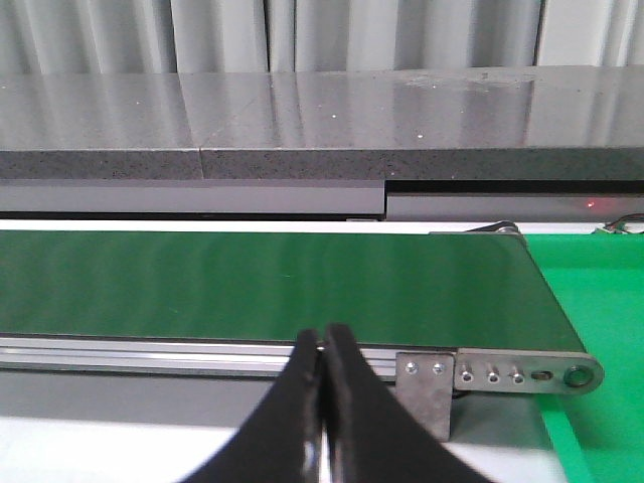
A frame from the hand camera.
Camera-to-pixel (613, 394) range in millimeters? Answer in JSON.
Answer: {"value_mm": 341}
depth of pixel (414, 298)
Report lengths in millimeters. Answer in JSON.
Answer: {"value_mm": 337}
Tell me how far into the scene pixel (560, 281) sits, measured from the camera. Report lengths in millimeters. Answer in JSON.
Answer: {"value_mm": 469}
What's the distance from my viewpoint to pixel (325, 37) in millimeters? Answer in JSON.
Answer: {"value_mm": 1106}
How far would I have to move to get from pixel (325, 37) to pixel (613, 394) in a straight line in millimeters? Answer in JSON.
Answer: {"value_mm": 954}
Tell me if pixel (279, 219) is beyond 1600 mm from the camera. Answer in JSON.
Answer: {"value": false}
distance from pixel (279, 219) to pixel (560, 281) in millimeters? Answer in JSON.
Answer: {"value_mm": 325}
